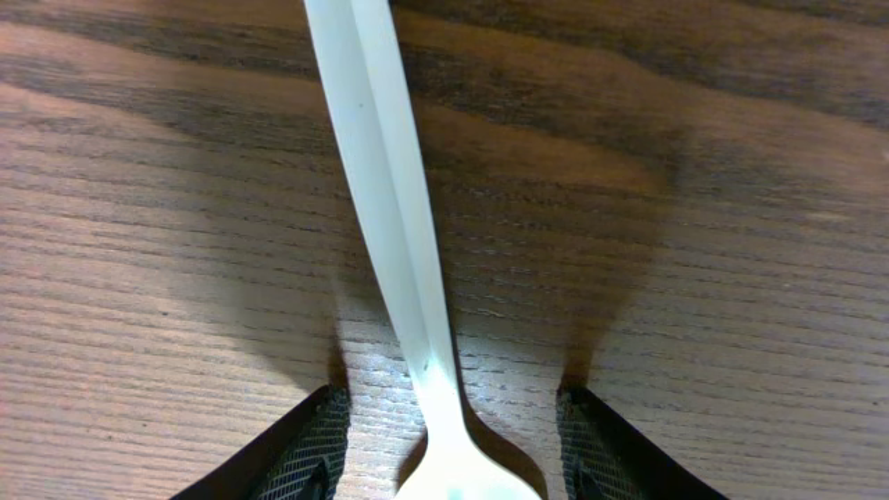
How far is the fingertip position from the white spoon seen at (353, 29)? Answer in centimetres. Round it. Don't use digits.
seven centimetres
